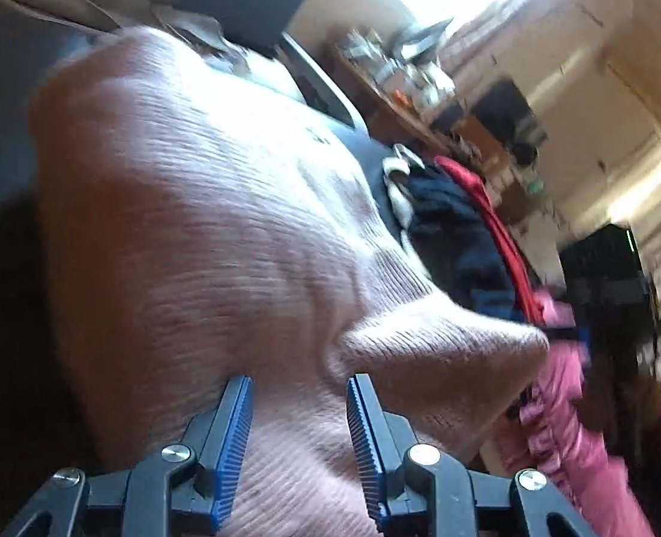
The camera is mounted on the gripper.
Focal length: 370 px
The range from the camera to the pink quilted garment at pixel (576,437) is 83.3 cm.
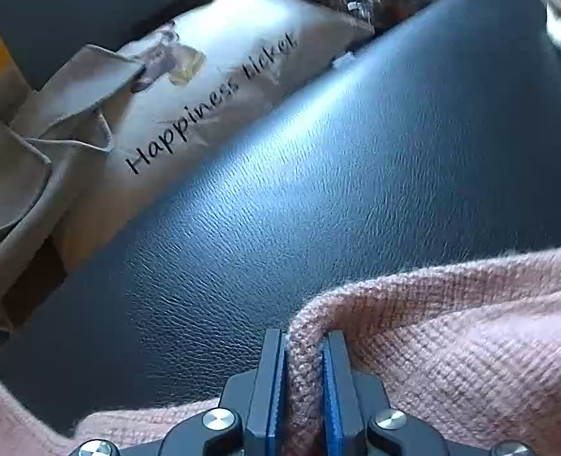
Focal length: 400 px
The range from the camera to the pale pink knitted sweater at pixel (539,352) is 9.5 cm.
